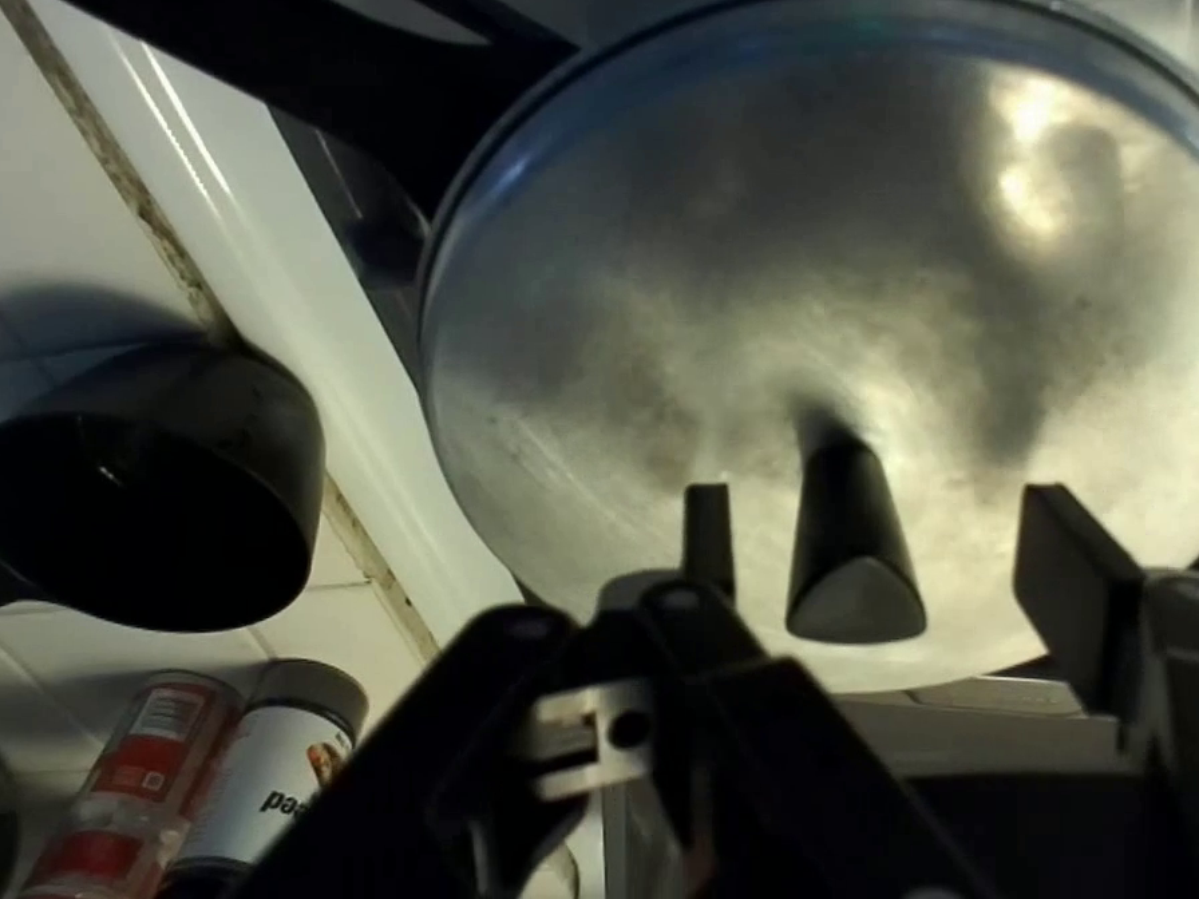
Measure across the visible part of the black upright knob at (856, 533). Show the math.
Physical size ≈ 3.5 cm
Endpoints: (856, 440), (856, 644)
Apparent size = 644 - 440 = 204 px
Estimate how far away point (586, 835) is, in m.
0.49
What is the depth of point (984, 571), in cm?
19.5
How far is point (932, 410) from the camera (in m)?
0.17
